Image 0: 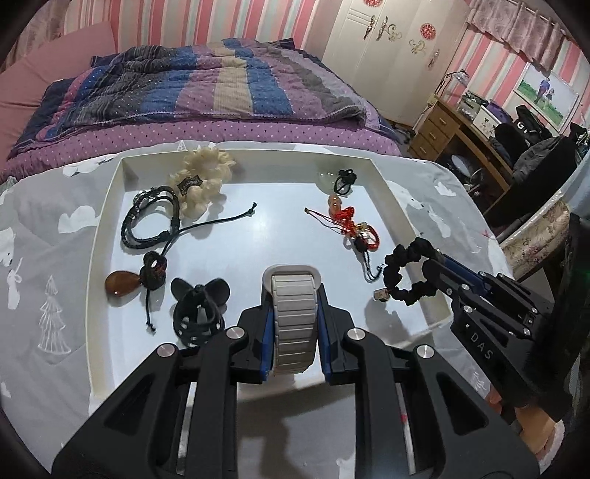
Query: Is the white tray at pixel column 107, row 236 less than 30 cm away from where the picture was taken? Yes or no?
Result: Yes
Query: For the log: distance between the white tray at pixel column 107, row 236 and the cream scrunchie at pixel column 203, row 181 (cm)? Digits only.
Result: 11.2
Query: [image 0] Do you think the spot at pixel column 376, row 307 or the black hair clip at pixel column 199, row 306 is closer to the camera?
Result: black hair clip at pixel column 199, row 306
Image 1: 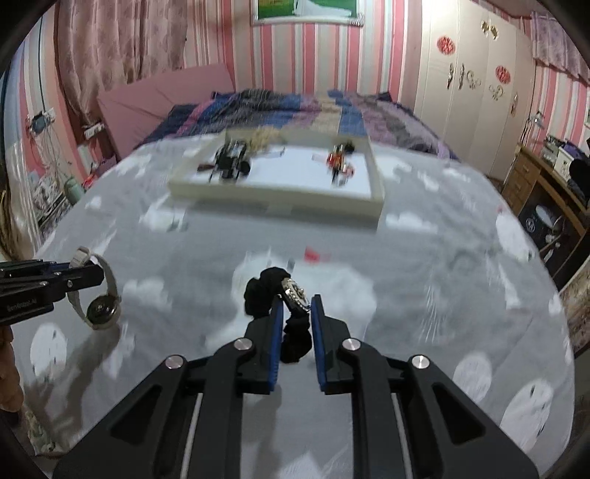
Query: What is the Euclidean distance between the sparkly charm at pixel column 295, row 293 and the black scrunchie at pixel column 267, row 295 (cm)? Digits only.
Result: 1.5
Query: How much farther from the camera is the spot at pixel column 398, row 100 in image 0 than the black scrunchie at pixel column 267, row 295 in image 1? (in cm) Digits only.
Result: 203.1
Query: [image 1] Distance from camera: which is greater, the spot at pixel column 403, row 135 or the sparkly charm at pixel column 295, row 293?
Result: spot at pixel column 403, row 135
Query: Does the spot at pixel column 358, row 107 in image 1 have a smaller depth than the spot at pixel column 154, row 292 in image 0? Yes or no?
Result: No
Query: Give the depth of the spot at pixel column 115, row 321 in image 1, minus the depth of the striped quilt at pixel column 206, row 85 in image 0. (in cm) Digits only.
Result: -68.5
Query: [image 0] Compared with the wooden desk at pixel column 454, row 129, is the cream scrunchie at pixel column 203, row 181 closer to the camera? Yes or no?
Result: Yes
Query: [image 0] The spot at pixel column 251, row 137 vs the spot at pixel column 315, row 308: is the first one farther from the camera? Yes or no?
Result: Yes
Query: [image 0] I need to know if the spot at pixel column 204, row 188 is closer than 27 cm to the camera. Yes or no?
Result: Yes
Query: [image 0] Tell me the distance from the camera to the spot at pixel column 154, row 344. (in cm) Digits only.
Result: 14.0
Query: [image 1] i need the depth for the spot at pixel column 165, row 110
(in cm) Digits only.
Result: 146.3
